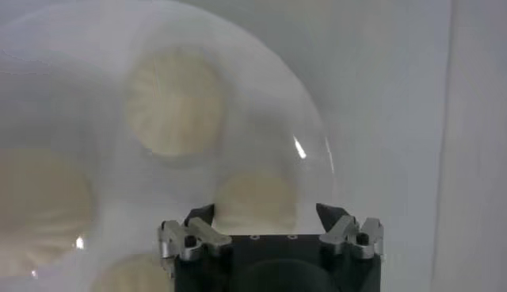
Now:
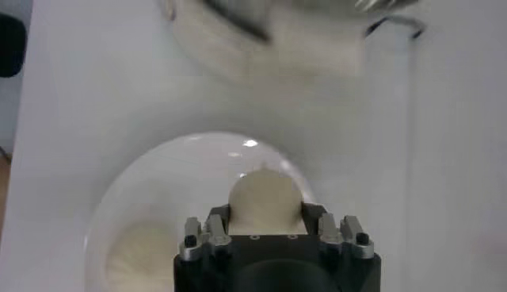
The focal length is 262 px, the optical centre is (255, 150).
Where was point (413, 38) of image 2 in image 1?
out of view
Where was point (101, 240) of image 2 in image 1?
out of view
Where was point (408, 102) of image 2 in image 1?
[450, 27]
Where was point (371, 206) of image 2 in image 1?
[398, 161]
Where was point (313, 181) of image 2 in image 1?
[323, 114]
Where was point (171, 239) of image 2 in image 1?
[87, 180]
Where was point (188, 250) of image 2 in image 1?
on the gripper
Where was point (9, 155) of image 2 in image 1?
out of view
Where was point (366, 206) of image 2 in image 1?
[392, 160]
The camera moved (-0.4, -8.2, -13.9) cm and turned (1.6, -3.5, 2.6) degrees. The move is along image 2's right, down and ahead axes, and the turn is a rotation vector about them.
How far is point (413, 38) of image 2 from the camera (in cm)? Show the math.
In image 1: out of view, so can't triangulate
Depth ~ 49.2 cm
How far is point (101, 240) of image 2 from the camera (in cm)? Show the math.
In image 1: out of view, so can't triangulate
Depth ~ 31.0 cm
